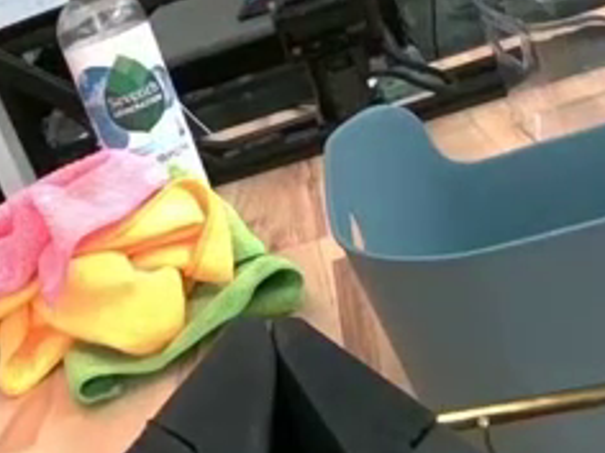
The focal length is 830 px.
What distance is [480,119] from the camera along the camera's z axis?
728 millimetres

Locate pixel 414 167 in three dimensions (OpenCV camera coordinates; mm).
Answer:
(54, -30, 429)

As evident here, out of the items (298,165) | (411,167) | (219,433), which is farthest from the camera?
(298,165)

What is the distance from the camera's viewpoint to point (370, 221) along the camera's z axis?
39.4cm

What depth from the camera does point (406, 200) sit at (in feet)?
1.40

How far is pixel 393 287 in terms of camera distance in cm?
27.9

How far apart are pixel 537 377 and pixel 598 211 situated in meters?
0.18

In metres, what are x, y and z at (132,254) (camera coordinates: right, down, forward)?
(-0.109, 0.018, 0.522)

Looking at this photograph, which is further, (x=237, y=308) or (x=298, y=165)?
(x=298, y=165)

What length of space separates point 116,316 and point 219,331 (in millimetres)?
64

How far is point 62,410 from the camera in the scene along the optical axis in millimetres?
488

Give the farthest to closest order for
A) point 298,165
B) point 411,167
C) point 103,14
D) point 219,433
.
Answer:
point 298,165, point 103,14, point 411,167, point 219,433

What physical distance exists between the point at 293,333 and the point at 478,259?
16.8cm

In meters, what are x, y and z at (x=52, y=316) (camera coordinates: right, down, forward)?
(-0.159, 0.057, 0.513)

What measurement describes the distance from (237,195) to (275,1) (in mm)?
171

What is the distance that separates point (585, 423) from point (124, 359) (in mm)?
286

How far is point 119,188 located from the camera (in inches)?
21.18

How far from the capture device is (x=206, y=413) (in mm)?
77

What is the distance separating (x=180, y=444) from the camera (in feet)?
0.23

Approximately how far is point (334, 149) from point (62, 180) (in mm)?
243

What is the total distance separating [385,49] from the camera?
83.3 centimetres

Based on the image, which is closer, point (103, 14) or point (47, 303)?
point (47, 303)
